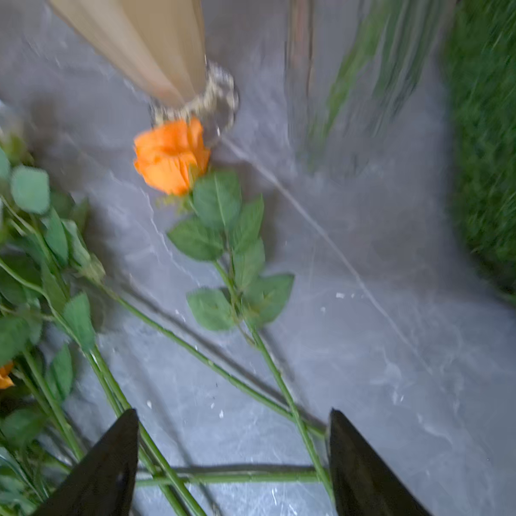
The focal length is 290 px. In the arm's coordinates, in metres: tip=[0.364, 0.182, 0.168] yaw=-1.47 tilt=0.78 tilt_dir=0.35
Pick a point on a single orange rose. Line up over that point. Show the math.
Single orange rose: at (170, 153)
Going straight down, the gripper lands at: (271, 381)
Error right in the image ≈ -0.073 m
Error up in the image ≈ 0.169 m
Image right, in the arm's axes = (cos(yaw), sin(yaw)) = (cos(-1.47), sin(-1.47)) = (0.101, -0.995)
Image up, in the arm's axes = (-sin(yaw), cos(yaw)) = (0.995, 0.101)
Move = error right × image right + error up × image up = -0.073 × (0.101, -0.995) + 0.169 × (0.995, 0.101) = (0.161, 0.090) m
Target = tip + move = (0.364, 0.182) + (0.161, 0.090) = (0.525, 0.272) m
Length of the move = √(0.161² + 0.090²) = 0.184 m
Lined up already (within 0.02 m)? 0.184 ≥ 0.02, so no
